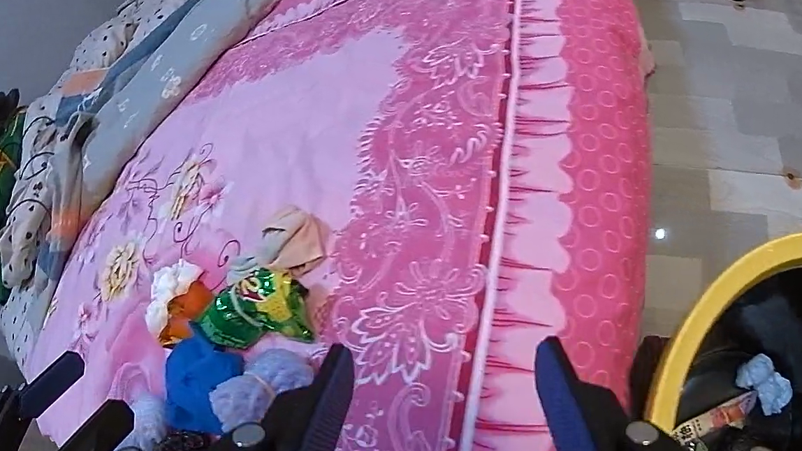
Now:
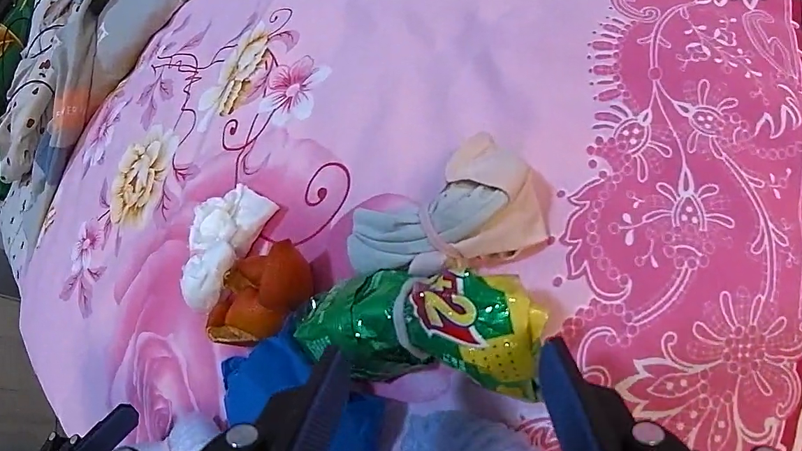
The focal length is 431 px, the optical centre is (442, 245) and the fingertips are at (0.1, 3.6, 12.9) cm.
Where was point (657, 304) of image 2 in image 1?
[374, 278]
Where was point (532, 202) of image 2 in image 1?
[312, 236]
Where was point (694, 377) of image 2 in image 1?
[394, 314]
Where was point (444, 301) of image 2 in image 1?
[248, 282]
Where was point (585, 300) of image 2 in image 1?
[337, 283]
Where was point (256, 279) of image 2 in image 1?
[183, 305]
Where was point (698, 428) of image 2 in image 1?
[398, 344]
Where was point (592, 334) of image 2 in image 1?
[340, 301]
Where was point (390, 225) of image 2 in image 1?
[243, 261]
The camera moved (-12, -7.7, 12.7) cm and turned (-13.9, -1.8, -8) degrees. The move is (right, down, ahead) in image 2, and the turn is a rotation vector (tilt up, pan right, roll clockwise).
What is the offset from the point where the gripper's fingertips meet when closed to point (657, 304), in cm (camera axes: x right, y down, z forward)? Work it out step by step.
Match in image 1: (374, 278)
Lens distortion: too large to triangulate
Depth ~ 15.6 cm
Right of the camera ~ 8.6 cm
Down from the camera ~ 2.4 cm
From the fingertips = (right, down, depth) - fingertips = (8.6, 2.4, 15.6) - (0.1, 3.6, 12.9) = (8.5, -1.2, 2.7) cm
Between the fingers? no
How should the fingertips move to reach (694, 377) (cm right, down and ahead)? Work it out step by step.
Match in image 1: (394, 314)
Lens distortion: too large to triangulate
Depth ~ 14.1 cm
Right of the camera ~ 9.8 cm
Down from the camera ~ 5.1 cm
From the fingertips = (right, down, depth) - fingertips = (9.8, 5.1, 14.1) - (0.1, 3.6, 12.9) = (9.7, 1.5, 1.2) cm
Between the fingers? no
